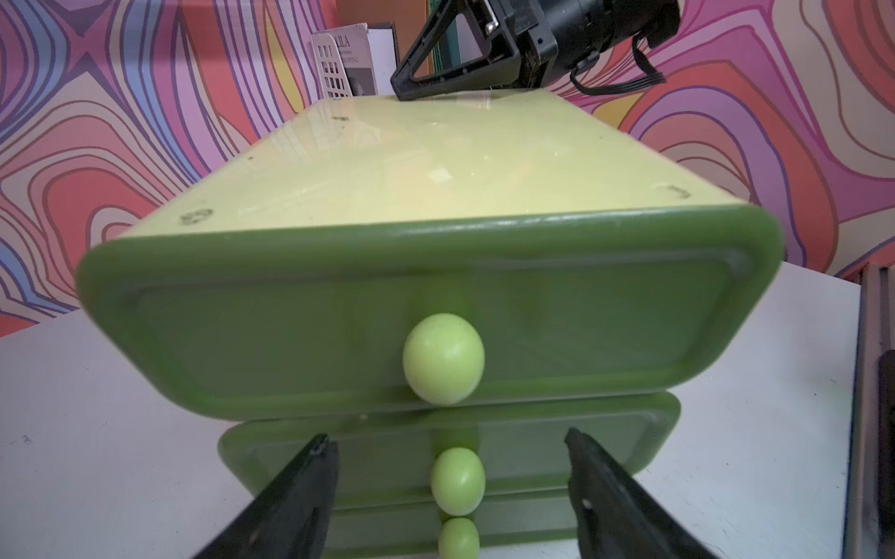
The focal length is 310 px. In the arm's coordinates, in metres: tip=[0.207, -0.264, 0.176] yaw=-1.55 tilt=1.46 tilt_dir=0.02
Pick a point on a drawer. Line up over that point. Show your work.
Drawer: pixel (389, 447)
Going straight down, the gripper lands at: (448, 451)
Offset right in the image ≈ -0.024 m
Offset up in the image ≈ 0.020 m
Image right, in the arm's axes = (cos(yaw), sin(yaw)) = (cos(-1.55), sin(-1.55)) = (0.021, -1.000)
Image up, in the arm's axes = (-sin(yaw), cos(yaw)) = (1.000, 0.021)
Move = offset right · image right + offset up · image up = -0.024 · (0.021, -1.000) + 0.020 · (1.000, 0.021) = (0.019, 0.024) m
Target = tip + move = (0.207, -0.264) + (0.019, 0.024) = (0.226, -0.240) m
Distance to move = √(0.019² + 0.024²) = 0.031 m
Lined up to begin with (within 0.02 m)? 0.031 ≥ 0.02, so no
